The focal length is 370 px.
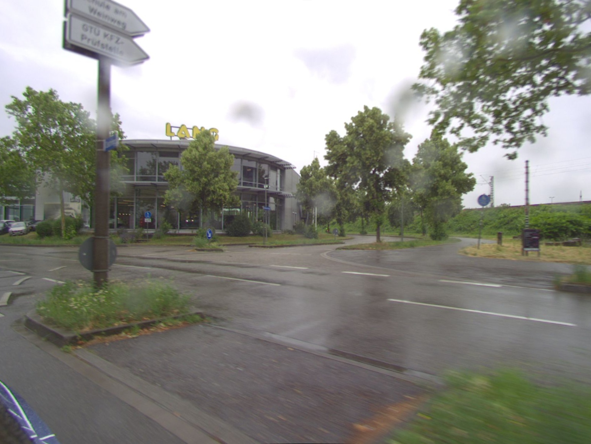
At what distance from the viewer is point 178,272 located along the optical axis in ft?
38.9

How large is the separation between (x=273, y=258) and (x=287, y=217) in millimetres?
37880

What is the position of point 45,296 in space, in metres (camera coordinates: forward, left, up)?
(8.27, 5.44, -1.57)

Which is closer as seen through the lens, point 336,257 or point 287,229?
point 336,257

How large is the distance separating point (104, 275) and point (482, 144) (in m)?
14.1

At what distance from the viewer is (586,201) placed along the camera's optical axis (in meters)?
53.5

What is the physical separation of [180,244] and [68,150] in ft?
34.6

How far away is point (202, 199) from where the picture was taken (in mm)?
33536

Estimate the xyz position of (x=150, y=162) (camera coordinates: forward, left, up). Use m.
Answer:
(49.17, 18.95, 7.56)

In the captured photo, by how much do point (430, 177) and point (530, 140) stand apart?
21.2 m

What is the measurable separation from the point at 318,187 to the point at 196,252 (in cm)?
2500

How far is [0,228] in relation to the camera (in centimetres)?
4719

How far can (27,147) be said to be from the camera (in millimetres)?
25514

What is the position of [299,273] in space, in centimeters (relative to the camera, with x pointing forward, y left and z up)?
(1099, -12, -150)

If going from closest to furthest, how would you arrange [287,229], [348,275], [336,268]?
[348,275] < [336,268] < [287,229]

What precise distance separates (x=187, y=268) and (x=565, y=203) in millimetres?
63780

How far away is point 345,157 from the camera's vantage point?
22.4 m

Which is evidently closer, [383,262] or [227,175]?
[383,262]

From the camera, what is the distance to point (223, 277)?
10.4 meters

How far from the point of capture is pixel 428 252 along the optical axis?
58.9 feet

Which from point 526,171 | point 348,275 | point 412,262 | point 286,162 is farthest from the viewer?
point 286,162

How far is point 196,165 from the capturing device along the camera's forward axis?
31797 millimetres

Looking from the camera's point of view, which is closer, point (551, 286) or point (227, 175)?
point (551, 286)
